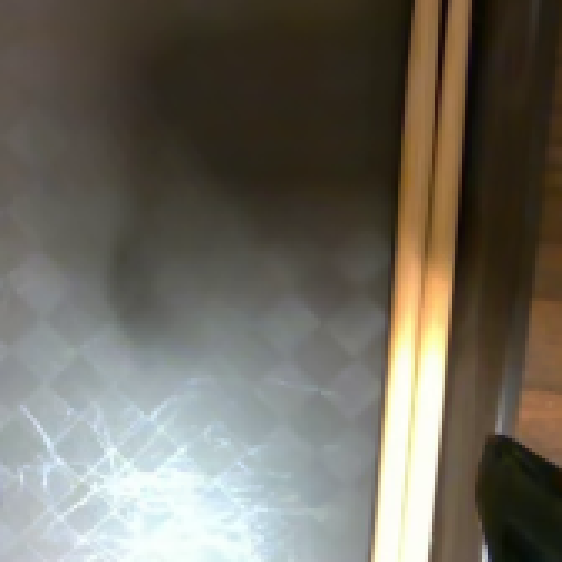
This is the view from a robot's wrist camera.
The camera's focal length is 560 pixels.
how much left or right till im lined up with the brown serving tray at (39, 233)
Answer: left 0.05 meters
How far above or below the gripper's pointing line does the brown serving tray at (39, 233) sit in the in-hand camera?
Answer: up 0.02 meters
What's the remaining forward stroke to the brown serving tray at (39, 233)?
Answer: approx. 0.06 meters
